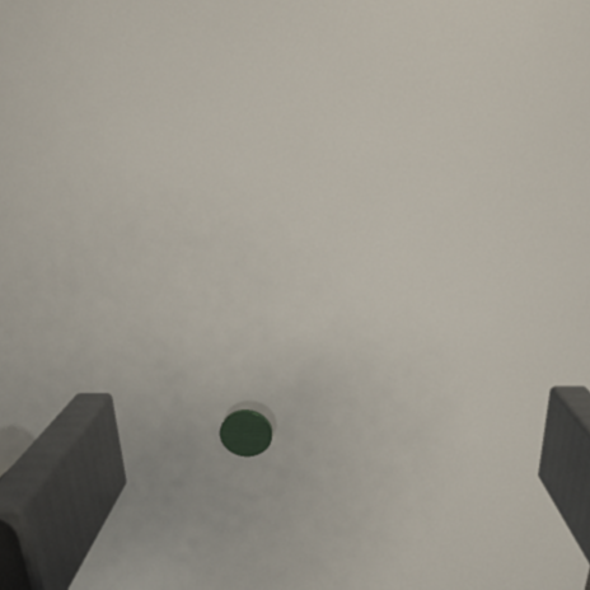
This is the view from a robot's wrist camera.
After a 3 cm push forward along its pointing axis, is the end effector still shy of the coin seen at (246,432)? yes
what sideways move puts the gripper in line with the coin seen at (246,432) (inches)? left: 1.2 in
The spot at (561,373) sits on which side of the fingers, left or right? right
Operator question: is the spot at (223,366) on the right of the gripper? no
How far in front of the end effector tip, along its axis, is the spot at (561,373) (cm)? approx. 7.9 cm
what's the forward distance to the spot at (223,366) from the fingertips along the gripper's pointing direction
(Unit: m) approx. 0.080 m
